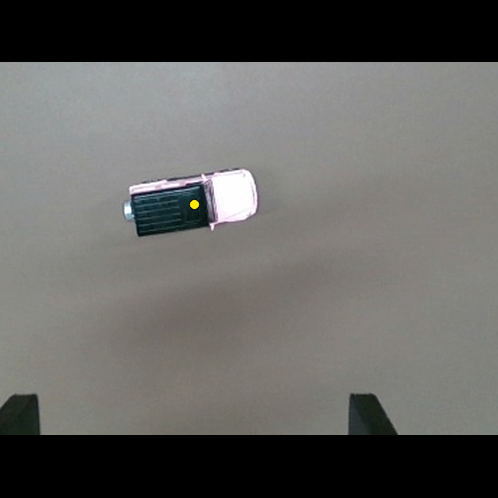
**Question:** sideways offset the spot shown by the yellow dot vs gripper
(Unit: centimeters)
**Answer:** 2.3 cm to the left.

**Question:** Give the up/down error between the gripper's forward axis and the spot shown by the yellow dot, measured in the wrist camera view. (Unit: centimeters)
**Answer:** 3.5 cm up.

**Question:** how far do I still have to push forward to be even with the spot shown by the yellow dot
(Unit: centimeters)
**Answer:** 34.4 cm.

